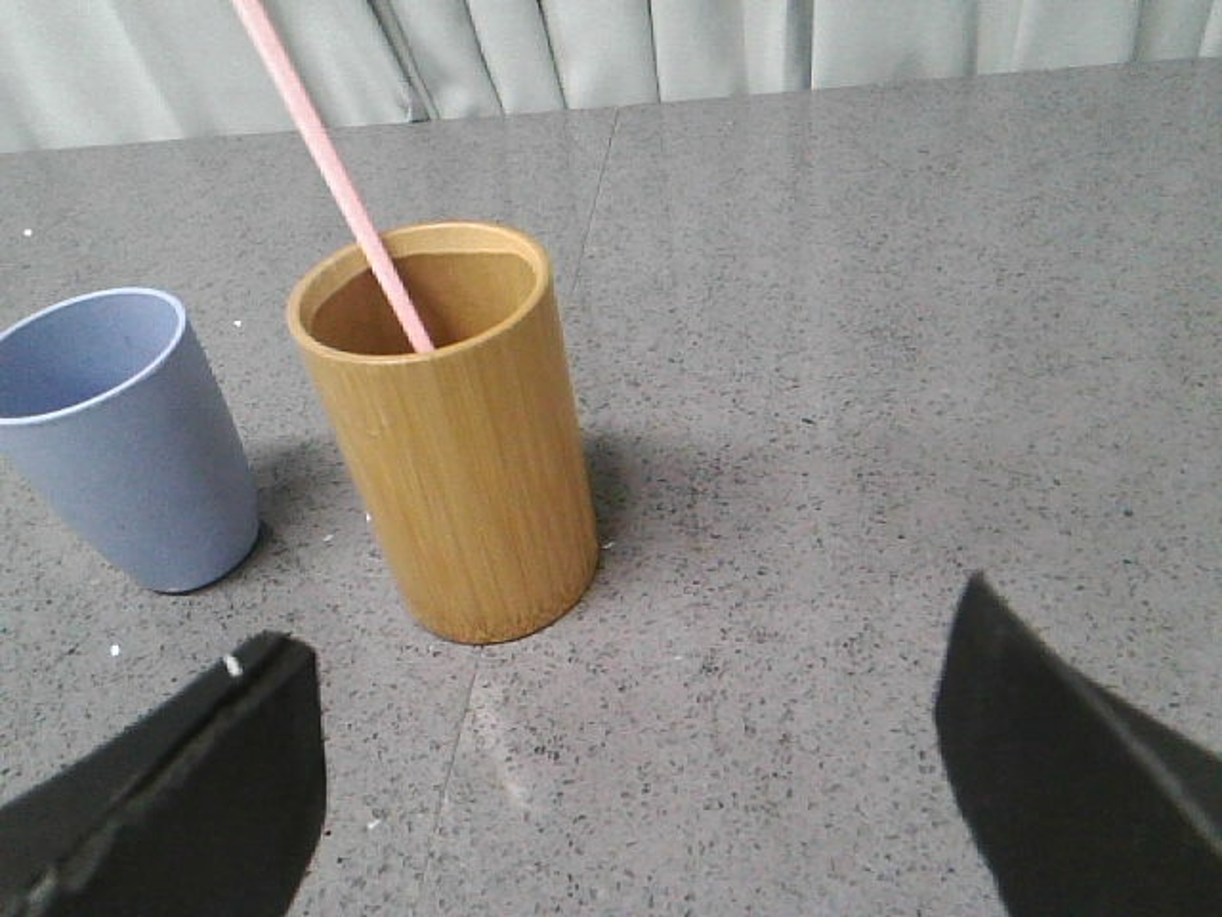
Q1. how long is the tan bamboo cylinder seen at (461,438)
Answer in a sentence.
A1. Tip to tip, the tan bamboo cylinder seen at (461,438) measures about 14.9 cm.

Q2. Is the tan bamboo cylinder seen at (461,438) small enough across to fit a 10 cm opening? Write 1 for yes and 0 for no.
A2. 1

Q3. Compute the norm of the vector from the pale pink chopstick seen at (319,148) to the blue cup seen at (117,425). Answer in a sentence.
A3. The pale pink chopstick seen at (319,148) and the blue cup seen at (117,425) sit about 11.6 cm from each other.

